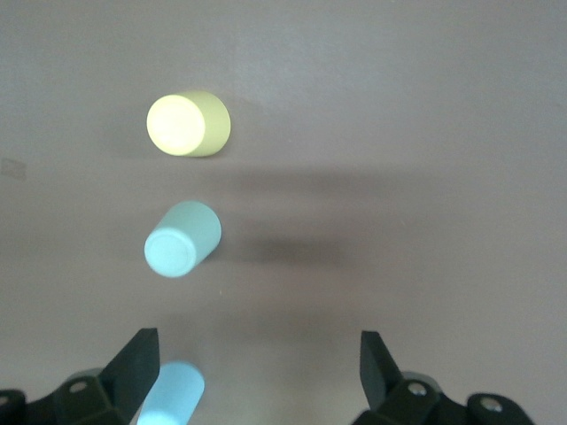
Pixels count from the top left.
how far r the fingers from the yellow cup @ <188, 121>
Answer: 23 centimeters.
